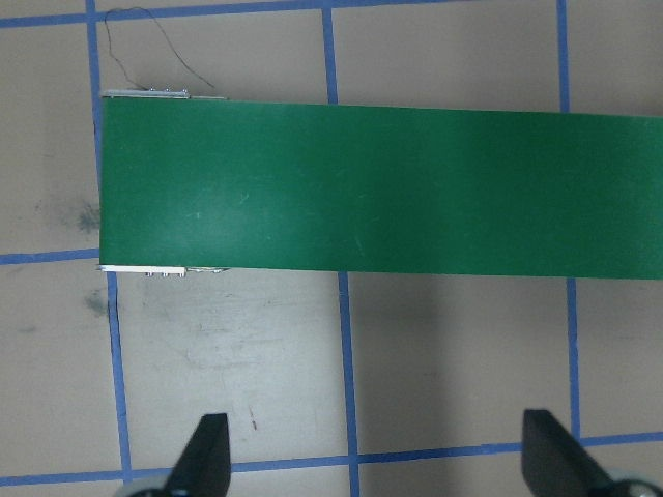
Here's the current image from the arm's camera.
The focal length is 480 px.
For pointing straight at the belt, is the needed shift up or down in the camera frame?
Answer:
up
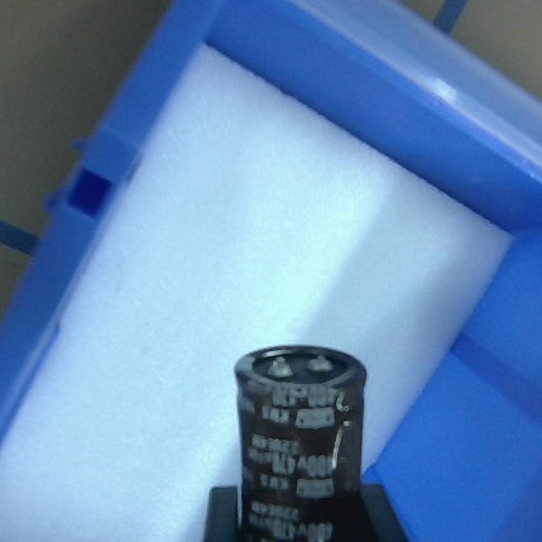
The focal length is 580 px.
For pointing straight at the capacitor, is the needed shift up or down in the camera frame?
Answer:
up
